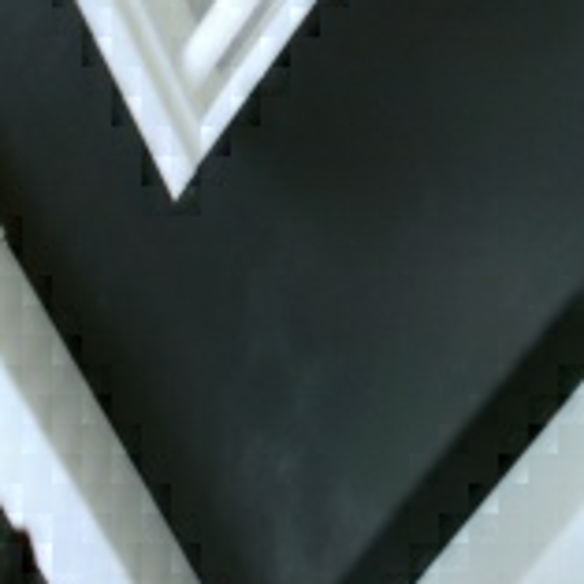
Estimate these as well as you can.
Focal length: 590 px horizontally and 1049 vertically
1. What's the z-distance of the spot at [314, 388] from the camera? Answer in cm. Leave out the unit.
20.9
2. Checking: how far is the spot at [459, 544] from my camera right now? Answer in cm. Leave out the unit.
21.6
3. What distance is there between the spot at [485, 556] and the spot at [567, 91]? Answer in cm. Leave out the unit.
9.2
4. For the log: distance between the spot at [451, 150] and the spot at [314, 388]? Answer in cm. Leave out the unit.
6.6
